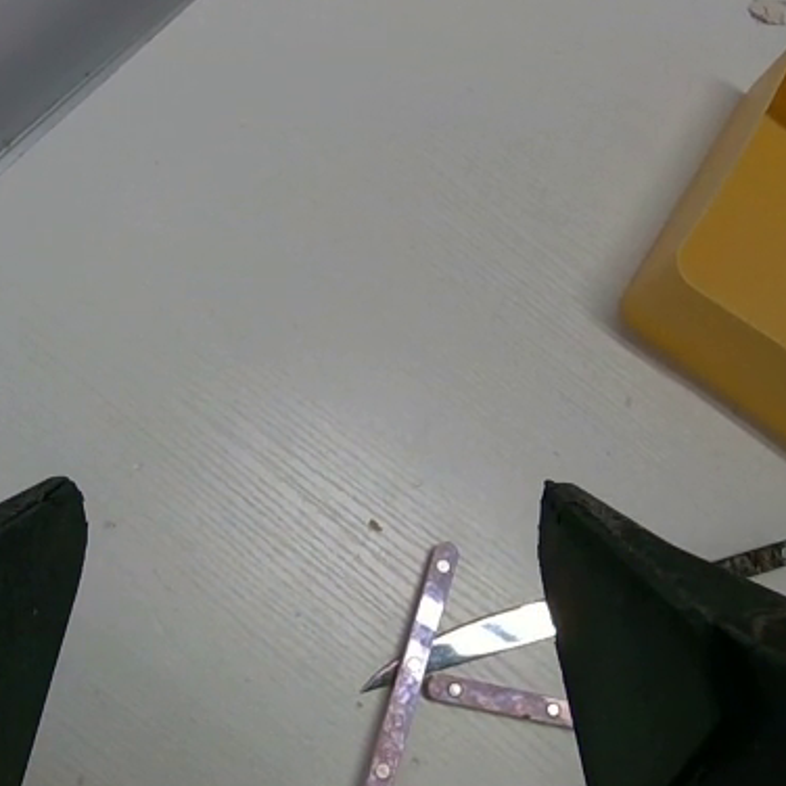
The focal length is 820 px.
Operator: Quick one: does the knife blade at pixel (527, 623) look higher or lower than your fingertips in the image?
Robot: Lower.
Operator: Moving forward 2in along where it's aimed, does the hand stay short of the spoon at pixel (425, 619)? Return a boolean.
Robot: True
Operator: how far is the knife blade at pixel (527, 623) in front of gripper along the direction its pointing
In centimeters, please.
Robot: About 8.4cm.
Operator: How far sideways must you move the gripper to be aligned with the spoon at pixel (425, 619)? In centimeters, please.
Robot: Right 4.5cm.
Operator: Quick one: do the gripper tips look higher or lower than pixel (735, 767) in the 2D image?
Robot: Higher.
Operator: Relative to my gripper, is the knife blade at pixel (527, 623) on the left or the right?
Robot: Right.
